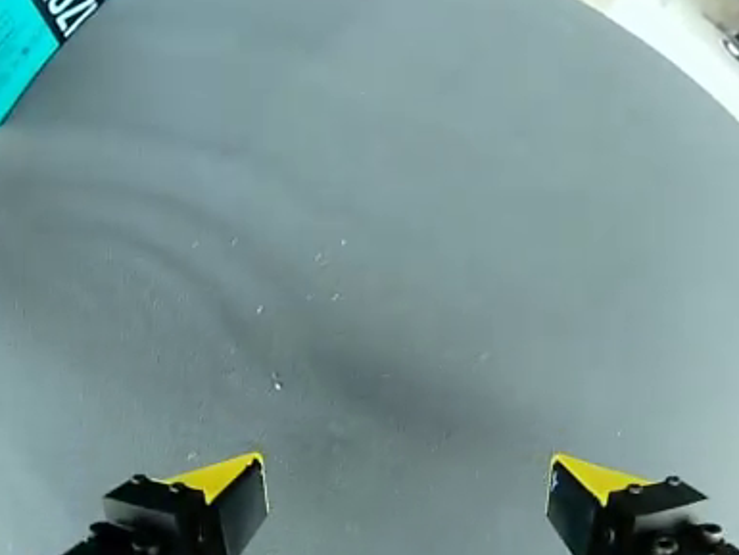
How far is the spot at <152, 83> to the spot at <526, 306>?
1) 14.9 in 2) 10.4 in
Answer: 2
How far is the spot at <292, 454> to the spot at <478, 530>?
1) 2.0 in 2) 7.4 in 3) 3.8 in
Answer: 3
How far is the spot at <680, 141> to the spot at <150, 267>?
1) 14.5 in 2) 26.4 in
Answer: 1
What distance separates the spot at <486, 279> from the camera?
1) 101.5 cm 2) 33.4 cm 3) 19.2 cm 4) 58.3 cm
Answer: 3
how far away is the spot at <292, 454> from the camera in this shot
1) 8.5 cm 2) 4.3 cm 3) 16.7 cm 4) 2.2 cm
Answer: 3
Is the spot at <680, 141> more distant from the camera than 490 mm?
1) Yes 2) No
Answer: 2
